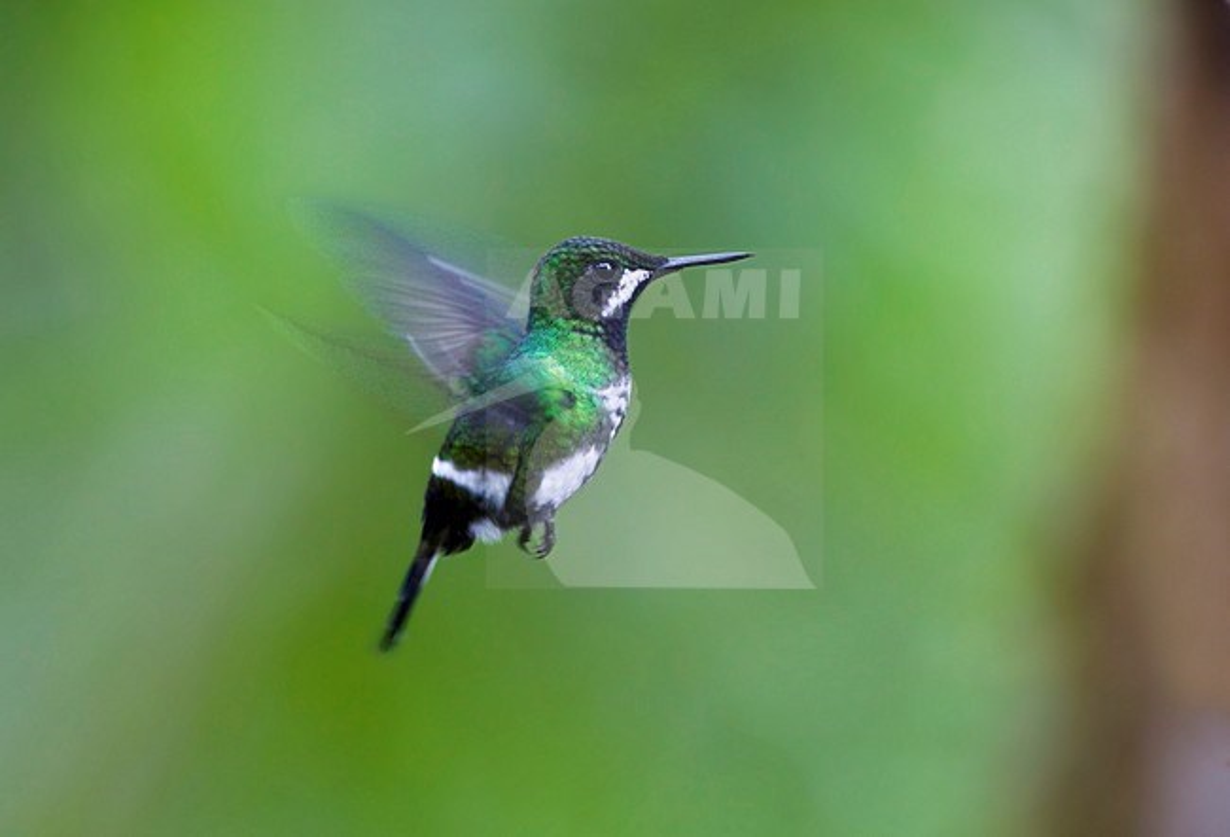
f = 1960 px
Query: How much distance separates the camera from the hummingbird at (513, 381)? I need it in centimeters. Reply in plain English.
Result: The range from the camera to the hummingbird at (513, 381) is 25.2 centimetres.
